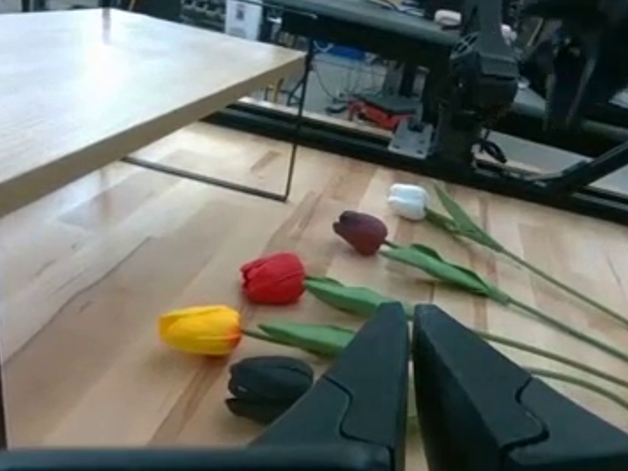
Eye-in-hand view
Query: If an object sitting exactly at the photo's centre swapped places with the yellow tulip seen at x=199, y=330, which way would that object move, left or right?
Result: left
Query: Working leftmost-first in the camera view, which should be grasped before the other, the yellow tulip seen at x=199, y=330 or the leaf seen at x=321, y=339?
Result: the yellow tulip
